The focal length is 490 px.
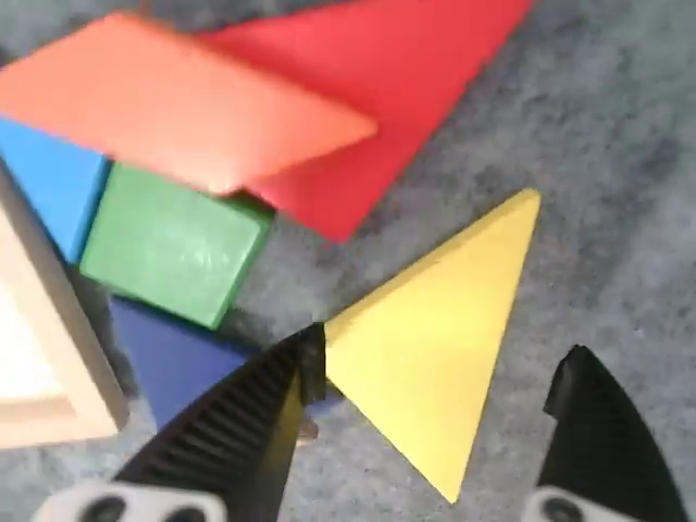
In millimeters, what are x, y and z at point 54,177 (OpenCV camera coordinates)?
(-61, -16, 105)

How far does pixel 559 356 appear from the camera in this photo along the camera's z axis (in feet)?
0.427

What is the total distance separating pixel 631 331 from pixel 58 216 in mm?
139

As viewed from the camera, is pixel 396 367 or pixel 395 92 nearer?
pixel 395 92

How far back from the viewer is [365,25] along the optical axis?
8.9cm

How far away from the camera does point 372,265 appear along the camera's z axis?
0.122m

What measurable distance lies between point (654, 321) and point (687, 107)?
0.172 ft

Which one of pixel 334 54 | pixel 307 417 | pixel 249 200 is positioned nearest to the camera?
pixel 334 54

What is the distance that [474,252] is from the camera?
11.1 cm

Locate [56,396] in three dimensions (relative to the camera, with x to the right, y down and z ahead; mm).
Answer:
(-79, 39, 136)

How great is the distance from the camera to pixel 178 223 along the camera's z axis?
4.28 inches

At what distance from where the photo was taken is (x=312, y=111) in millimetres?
90

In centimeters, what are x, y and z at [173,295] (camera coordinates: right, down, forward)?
(-4.0, 0.9, 11.8)

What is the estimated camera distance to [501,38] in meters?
0.089

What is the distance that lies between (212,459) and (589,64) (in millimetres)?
102

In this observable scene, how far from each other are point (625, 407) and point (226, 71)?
0.315ft

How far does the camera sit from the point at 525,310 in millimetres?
125

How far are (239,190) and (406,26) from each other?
1.96 inches

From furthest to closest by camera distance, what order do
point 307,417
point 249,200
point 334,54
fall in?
point 307,417 > point 249,200 > point 334,54

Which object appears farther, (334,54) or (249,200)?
(249,200)

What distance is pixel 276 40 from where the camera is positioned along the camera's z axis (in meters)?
0.091

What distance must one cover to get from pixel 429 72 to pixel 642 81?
0.146 feet

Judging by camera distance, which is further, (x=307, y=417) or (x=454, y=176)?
(x=307, y=417)
